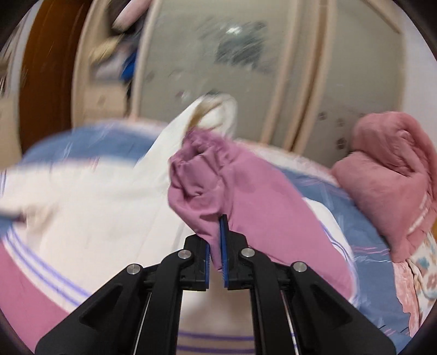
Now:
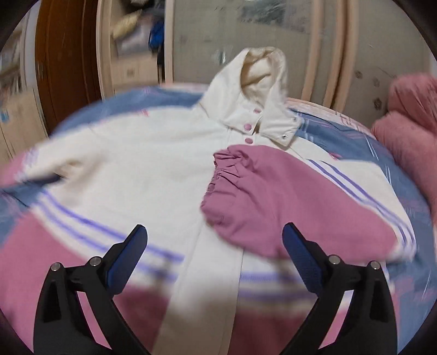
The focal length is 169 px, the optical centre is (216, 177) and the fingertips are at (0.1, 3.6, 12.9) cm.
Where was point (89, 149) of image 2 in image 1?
[45, 200]
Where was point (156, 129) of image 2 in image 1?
[101, 185]
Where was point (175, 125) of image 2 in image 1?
[117, 185]
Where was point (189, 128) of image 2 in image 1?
[129, 187]
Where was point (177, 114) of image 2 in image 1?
[120, 172]
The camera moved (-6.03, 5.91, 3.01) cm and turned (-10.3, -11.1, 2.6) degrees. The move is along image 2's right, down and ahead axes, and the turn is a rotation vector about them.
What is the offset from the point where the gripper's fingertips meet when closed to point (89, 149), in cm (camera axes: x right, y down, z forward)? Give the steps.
In image 1: (45, 200)
Lens distortion: too large to triangulate
Estimated depth ~ 19.9 cm
Right of the camera ~ -19.2 cm
Down from the camera ~ -4.3 cm
Offset = (right, down, depth) - fingertips = (-19.2, -4.3, 19.9) - (0.1, 3.6, 12.9) = (-19.3, -7.9, 7.0) cm
Between the fingers? no
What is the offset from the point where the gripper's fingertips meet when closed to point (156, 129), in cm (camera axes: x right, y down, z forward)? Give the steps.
In image 1: (101, 185)
Lens distortion: too large to triangulate
Estimated depth ~ 27.7 cm
Right of the camera ~ -10.7 cm
Down from the camera ~ -8.7 cm
Offset = (right, down, depth) - fingertips = (-10.7, -8.7, 27.7) - (0.1, 3.6, 12.9) = (-10.8, -12.3, 14.8) cm
Between the fingers? no
